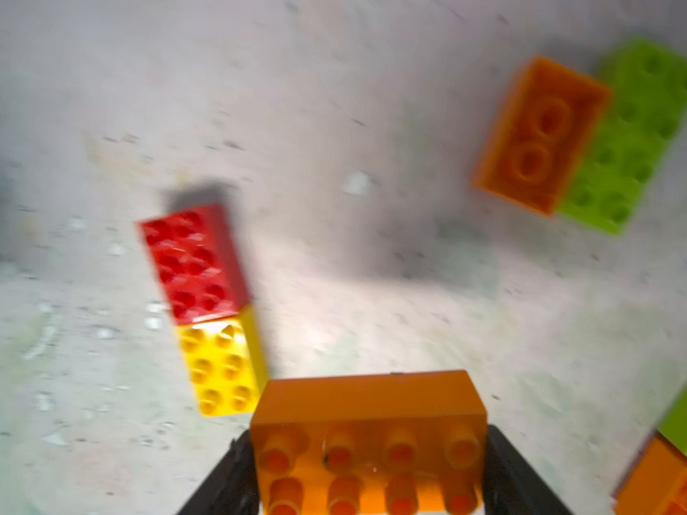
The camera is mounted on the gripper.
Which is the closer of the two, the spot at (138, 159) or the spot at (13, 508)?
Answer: The spot at (138, 159).
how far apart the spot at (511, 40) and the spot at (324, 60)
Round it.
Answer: Approximately 8 cm.
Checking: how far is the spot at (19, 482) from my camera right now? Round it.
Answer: Approximately 23 cm.
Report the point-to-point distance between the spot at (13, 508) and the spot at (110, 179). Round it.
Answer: Approximately 23 cm.
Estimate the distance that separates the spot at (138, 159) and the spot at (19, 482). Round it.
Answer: Approximately 22 cm.
